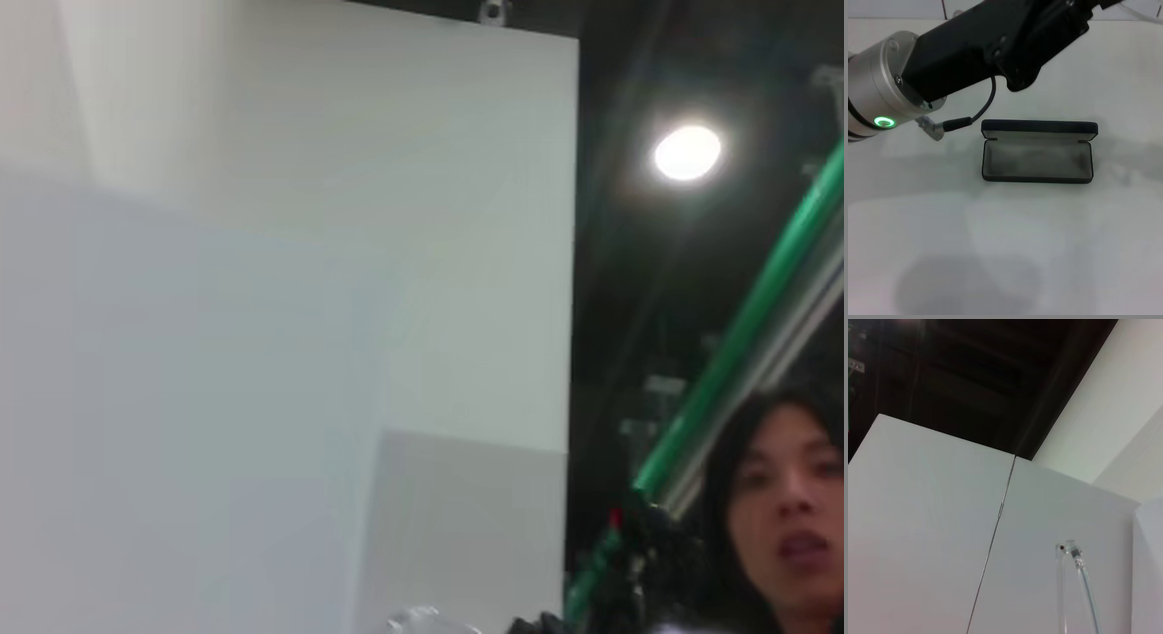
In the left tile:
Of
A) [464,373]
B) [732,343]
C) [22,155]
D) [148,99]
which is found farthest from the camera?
[732,343]

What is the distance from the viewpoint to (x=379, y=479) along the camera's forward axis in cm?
215.1

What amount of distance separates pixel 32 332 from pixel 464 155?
177.6 centimetres

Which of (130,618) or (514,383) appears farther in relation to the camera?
(514,383)

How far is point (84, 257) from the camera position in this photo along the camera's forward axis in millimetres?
1003

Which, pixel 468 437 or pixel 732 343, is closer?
pixel 468 437

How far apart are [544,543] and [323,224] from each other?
2.595ft

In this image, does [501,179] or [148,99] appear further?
[501,179]

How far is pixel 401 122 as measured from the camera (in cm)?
265.5

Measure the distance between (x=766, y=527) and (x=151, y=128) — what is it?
1.249 metres

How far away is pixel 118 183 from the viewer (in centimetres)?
180.6

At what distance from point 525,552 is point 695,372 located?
3.346m

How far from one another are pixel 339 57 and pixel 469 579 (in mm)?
1263

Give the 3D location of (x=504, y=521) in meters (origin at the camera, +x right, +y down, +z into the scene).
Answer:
(0.150, 0.368, 2.148)

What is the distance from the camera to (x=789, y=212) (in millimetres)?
4448

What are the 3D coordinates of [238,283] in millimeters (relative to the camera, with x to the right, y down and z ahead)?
(-158, -29, 1032)

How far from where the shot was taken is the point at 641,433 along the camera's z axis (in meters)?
5.701

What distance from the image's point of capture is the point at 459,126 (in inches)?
105.79

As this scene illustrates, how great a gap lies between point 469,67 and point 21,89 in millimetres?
1651

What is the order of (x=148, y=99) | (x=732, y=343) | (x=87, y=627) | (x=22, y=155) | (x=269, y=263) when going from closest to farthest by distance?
(x=87, y=627)
(x=269, y=263)
(x=22, y=155)
(x=148, y=99)
(x=732, y=343)

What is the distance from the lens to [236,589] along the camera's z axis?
869 millimetres

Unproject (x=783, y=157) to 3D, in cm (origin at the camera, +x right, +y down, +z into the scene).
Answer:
(128.4, -56.5, 424.7)

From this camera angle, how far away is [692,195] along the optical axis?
4.486m
